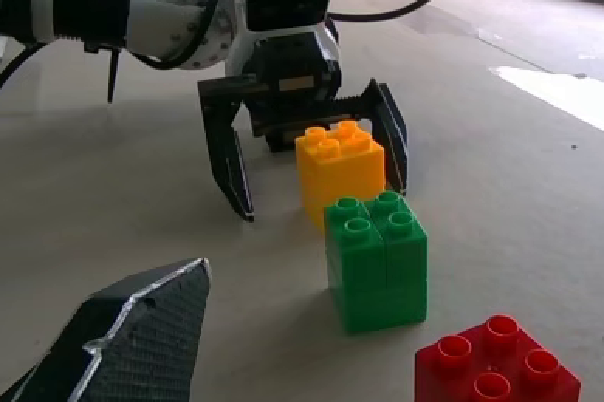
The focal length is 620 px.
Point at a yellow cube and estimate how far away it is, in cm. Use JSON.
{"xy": [339, 160], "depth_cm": 26.1}
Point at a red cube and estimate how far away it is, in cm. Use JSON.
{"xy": [494, 396], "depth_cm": 15.0}
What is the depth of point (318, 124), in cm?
33.1
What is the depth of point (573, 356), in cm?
20.6
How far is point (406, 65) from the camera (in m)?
0.47
